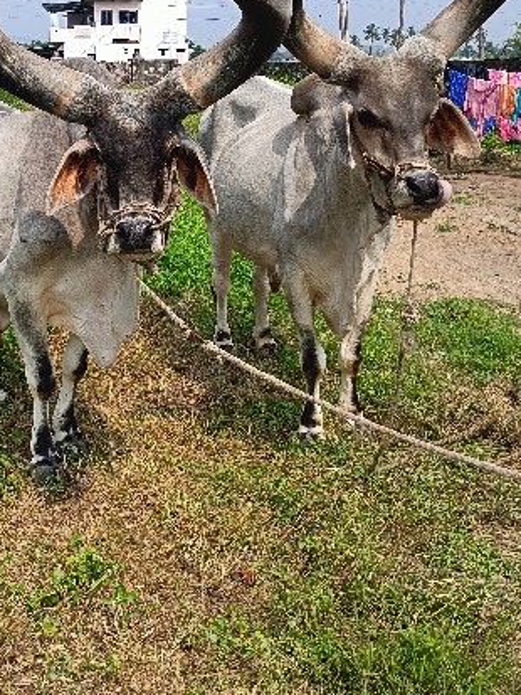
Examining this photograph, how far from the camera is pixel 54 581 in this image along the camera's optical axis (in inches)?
177

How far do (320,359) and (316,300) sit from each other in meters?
0.39

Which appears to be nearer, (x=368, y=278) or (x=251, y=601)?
(x=251, y=601)

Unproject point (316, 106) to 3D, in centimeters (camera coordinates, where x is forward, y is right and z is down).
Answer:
(605, 36, -153)

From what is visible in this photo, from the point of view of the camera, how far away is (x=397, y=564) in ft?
15.5

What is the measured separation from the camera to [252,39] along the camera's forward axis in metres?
4.50

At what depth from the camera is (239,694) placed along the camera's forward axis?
12.5 feet

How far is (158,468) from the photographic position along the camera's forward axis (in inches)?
223

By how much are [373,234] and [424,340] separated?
263 cm

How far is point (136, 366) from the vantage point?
7.38m

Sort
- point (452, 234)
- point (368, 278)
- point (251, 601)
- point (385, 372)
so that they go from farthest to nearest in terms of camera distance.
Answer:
point (452, 234) > point (385, 372) > point (368, 278) > point (251, 601)

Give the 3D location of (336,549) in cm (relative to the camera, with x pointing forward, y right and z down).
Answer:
(481, 36, 96)

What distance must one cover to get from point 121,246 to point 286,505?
1.76m

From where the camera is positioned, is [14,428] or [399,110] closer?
[399,110]

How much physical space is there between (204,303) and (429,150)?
12.8ft

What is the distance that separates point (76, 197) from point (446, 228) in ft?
35.8

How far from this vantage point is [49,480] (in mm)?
5396

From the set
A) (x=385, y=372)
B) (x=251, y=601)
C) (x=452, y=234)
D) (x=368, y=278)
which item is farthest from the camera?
(x=452, y=234)

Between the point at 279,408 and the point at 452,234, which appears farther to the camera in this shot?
the point at 452,234

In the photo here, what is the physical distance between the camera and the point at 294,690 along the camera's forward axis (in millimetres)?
3847

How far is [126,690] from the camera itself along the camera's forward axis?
3870 mm

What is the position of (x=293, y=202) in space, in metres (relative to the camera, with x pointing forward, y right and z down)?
(5.94, 0.20, -0.90)

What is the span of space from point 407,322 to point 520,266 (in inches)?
265
